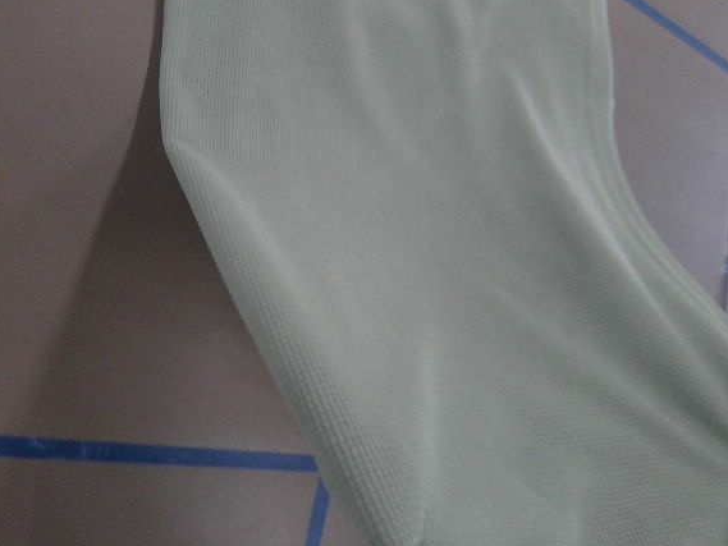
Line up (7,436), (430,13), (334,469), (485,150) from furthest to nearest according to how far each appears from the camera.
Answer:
1. (485,150)
2. (430,13)
3. (7,436)
4. (334,469)

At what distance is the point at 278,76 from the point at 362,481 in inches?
8.27

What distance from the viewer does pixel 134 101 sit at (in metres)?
0.278

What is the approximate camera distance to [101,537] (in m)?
0.271

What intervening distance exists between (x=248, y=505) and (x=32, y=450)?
107 mm

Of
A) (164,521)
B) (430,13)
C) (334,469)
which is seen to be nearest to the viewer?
(334,469)

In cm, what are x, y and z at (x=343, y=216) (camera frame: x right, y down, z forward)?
(-1.1, -3.1, 32.7)

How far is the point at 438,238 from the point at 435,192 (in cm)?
2.8

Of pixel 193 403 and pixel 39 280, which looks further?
pixel 193 403

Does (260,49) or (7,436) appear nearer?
(7,436)

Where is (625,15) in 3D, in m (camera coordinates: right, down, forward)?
(0.201, -0.198, 0.456)

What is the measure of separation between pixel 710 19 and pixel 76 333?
559 millimetres

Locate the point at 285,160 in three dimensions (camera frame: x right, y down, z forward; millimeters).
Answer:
(-40, -58, 307)

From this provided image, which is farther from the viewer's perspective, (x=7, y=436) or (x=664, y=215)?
(x=664, y=215)

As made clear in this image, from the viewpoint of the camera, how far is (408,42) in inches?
13.60

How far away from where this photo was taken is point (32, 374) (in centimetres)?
25.8

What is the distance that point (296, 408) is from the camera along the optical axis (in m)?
0.201

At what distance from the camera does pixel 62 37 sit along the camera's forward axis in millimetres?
263

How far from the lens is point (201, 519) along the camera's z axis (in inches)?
11.62

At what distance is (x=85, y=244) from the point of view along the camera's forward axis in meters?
0.268

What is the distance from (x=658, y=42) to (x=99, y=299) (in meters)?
0.460

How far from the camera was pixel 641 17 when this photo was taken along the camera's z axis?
46.7 cm

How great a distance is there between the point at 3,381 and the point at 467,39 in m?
0.309
